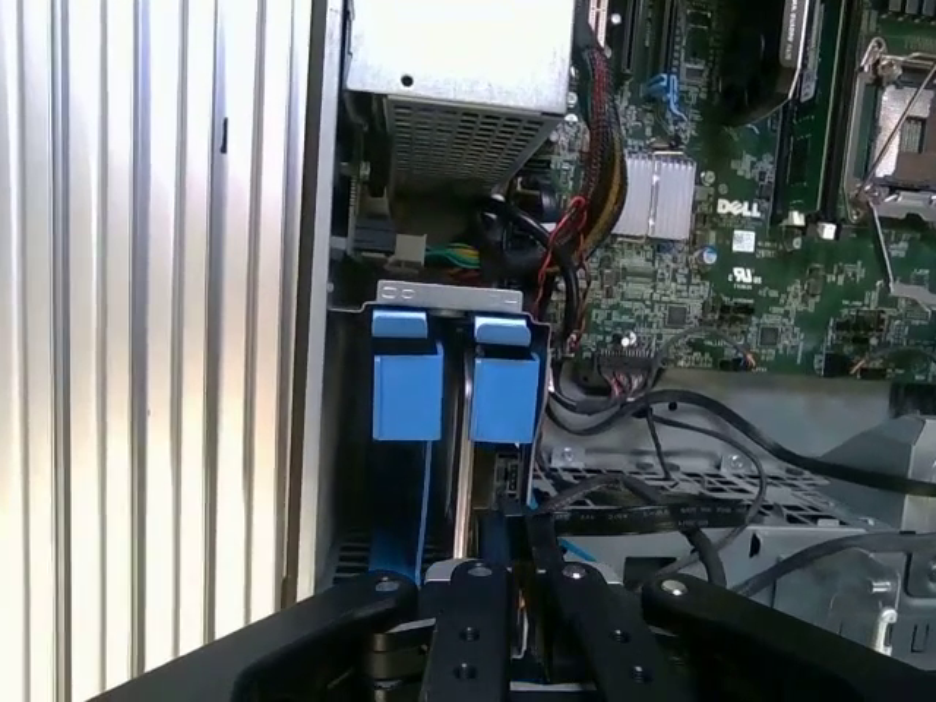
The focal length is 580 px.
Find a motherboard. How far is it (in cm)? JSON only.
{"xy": [771, 262], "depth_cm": 33.0}
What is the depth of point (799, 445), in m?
0.36
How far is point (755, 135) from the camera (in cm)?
31.9
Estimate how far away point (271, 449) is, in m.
0.32
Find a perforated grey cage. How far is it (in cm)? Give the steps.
Location: (470, 84)
Edge pixels: (373, 95), (566, 95)
Span in the image = 566 - 373 = 193 px
Actual span: about 5.4 cm
Distance = focal length * actual span / span in the image = 580 * 5.4 / 193 = 16.2 cm
